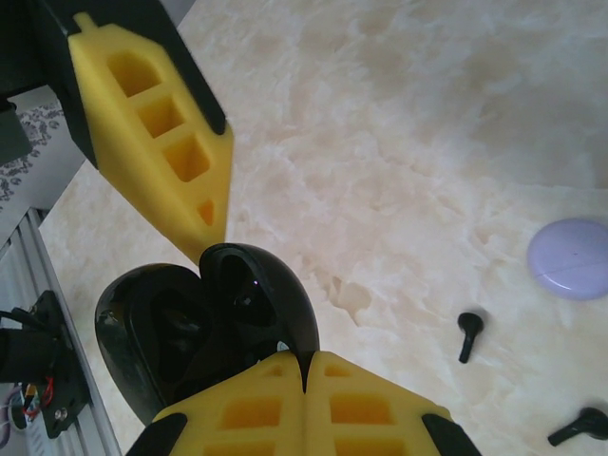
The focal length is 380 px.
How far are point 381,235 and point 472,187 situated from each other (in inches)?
3.02

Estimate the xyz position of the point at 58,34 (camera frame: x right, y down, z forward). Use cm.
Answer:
(-5.6, -4.5, 8.4)

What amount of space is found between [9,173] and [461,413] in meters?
0.73

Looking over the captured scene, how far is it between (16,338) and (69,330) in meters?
0.06

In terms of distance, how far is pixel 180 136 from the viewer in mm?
93

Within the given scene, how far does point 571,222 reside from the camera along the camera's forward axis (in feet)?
0.73

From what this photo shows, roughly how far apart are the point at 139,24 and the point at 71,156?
2.257 ft

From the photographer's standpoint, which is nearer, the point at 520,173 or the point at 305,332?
the point at 305,332

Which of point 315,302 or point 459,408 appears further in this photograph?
point 315,302

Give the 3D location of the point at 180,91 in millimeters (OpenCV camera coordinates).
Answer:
(-31, -36, 95)

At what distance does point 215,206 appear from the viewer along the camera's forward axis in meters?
0.10

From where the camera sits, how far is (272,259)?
0.09 m

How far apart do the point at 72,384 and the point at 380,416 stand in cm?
48.3

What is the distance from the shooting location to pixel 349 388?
7.2 centimetres

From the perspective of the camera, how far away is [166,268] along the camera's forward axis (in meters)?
0.09

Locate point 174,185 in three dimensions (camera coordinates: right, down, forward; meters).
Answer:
(-0.032, -0.011, 0.091)

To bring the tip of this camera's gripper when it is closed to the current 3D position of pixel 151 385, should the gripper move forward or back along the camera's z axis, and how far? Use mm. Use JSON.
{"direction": "back", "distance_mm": 17}

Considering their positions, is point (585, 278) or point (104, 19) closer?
point (104, 19)

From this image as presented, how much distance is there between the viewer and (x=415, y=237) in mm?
287

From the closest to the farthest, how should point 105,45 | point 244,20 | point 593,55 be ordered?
point 105,45 < point 593,55 < point 244,20

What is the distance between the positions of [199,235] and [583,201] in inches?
9.90

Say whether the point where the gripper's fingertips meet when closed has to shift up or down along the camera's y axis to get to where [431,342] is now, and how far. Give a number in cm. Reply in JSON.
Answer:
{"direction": "down", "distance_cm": 4.1}

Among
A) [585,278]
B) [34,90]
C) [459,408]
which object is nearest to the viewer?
[34,90]

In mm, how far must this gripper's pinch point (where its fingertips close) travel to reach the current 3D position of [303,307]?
18

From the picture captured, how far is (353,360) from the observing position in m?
0.28

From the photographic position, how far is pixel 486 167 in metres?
0.28

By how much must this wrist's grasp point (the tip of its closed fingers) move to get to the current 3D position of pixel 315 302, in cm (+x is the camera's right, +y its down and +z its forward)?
(0.9, 2.4, 22.1)
